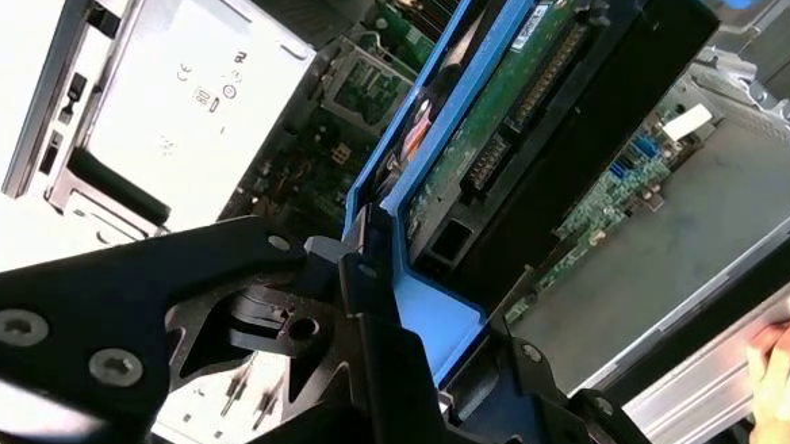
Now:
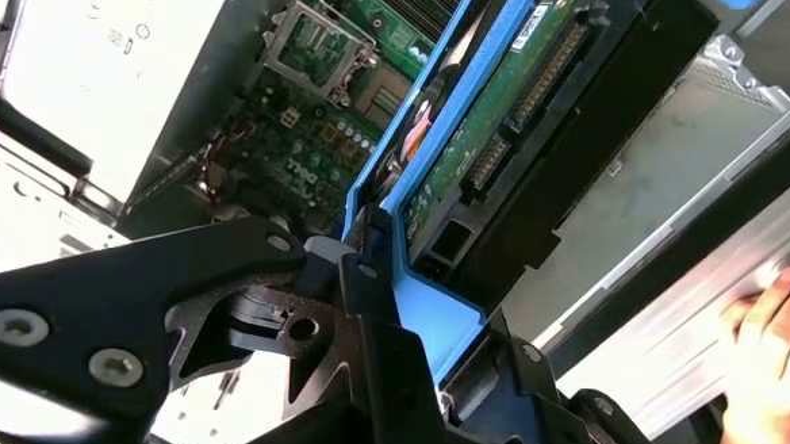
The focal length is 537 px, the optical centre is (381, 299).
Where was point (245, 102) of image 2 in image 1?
[296, 137]
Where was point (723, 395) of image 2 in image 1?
[750, 416]
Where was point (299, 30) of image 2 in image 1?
[353, 71]
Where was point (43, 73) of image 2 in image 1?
[130, 129]
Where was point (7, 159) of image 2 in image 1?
[92, 209]
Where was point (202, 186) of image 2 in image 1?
hidden
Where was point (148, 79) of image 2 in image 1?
[230, 134]
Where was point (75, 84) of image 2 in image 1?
[159, 139]
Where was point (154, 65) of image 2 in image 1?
[238, 122]
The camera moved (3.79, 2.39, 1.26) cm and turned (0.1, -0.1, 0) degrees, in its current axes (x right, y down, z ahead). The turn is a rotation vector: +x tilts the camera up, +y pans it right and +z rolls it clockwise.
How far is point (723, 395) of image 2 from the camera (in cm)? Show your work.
Same point in image 1: (750, 416)
Lens distortion: small
Corrected for the turn = (750, 416) rotated by (-0.1, 0.1, 0) degrees = (752, 417)
Disparity in x = 752 - 723 = 29 px
Pixels from centre = 752 - 381 = 371 px
Depth = (focal length · move right - pixels from centre · move ahead) / disparity = (537 · 3.79 - 371 · 1.26) / 29 = (2035.23 - 467.46) / 29 = 1567.77 / 29 = 54.1 cm
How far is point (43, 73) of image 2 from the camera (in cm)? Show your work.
Same point in image 1: (130, 129)
Lens distortion: small
Corrected for the turn = (130, 129) rotated by (-0.1, 0.1, 0) degrees = (131, 130)
Disparity in x = 131 - 43 = 88 px
Pixels from centre = 131 - 381 = -250 px
Depth = (focal length · move right - pixels from centre · move ahead) / disparity = (537 · 3.79 - (-250) · 1.26) / 88 = (2035.23 - (-315)) / 88 = 2350.23 / 88 = 26.7 cm
